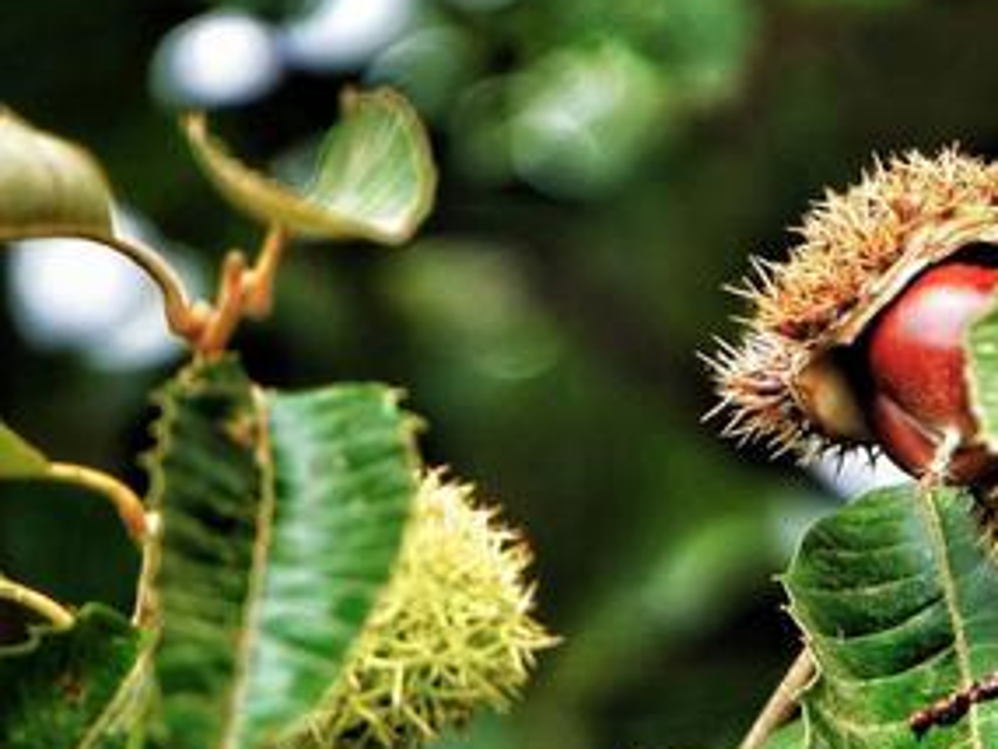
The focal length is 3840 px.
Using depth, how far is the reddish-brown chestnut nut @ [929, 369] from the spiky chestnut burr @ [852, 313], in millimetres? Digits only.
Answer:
19
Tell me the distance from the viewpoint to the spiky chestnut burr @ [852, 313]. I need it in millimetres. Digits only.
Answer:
498
